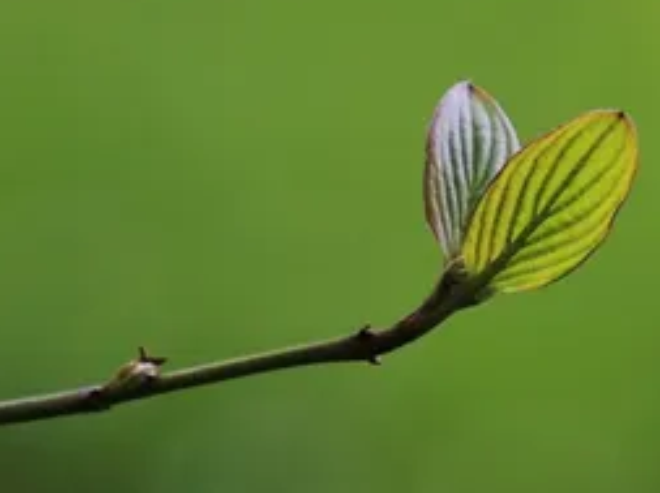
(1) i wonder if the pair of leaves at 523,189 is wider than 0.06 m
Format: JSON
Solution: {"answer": false}
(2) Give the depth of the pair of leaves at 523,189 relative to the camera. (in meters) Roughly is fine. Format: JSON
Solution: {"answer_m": 0.36}
